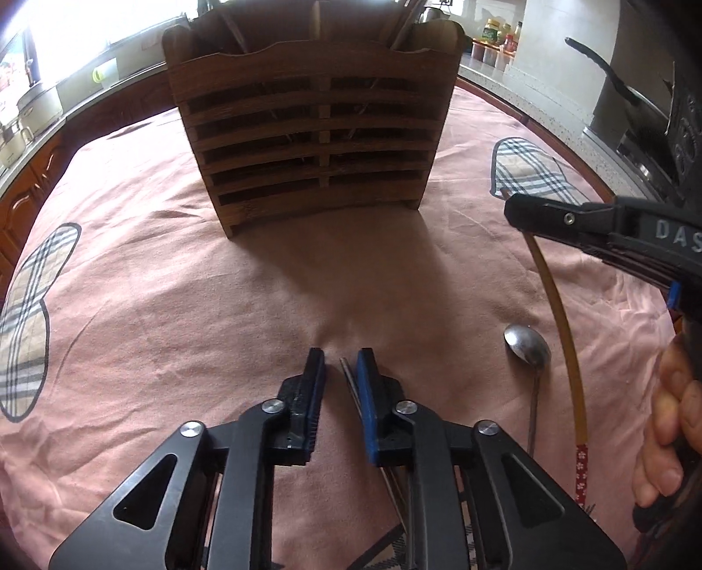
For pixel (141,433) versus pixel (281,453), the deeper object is pixel (141,433).
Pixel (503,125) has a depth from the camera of 30 cm.
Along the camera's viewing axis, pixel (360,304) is 14 cm out.
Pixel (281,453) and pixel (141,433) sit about 9 cm from each other.
